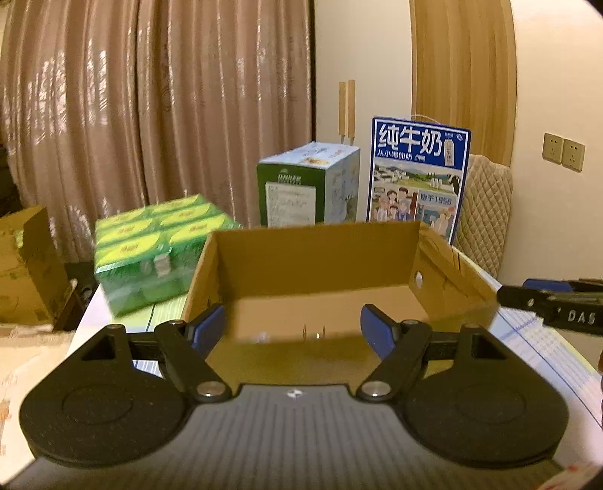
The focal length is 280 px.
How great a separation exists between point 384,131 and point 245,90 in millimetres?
911

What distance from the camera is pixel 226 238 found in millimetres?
399

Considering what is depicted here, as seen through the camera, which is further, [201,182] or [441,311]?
[201,182]

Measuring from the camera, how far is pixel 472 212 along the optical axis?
732 millimetres

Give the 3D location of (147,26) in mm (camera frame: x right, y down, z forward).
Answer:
(-682, -993, 889)

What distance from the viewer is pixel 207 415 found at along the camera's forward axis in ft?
0.164

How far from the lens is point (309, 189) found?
1.487 feet

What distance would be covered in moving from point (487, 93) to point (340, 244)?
74.0 centimetres

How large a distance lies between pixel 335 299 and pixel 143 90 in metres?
1.240

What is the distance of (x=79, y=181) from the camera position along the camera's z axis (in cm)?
116.5

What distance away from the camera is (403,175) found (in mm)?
594

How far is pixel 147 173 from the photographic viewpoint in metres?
1.206

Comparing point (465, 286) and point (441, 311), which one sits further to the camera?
point (441, 311)

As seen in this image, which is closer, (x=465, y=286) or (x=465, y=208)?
(x=465, y=286)

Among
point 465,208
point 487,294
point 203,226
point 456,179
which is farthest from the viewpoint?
point 465,208

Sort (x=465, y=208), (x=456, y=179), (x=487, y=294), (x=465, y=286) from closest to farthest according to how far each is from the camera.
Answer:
(x=487, y=294), (x=465, y=286), (x=456, y=179), (x=465, y=208)

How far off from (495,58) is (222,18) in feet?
3.885

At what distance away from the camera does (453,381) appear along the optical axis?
0.186 feet

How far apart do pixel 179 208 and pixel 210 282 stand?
295 mm

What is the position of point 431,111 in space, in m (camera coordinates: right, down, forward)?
(0.362, -0.339, 0.626)

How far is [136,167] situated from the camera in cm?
121.7

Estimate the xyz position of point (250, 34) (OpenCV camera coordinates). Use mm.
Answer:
(-215, -987, 1083)

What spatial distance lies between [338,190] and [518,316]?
417mm
